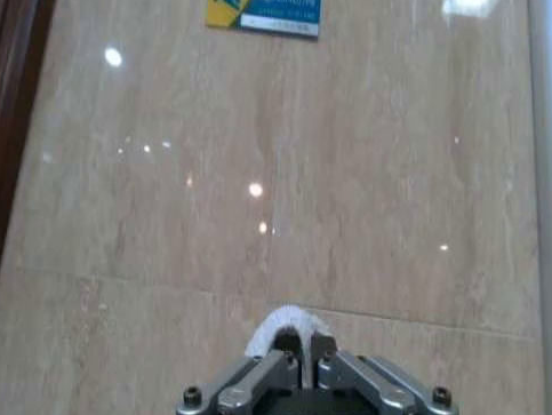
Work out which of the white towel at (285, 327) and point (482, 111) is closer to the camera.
the white towel at (285, 327)
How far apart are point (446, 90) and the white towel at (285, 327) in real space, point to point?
28.5 cm
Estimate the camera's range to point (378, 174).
35.9 cm
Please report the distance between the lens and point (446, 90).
37.8 cm
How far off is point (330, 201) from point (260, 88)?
11.2 cm
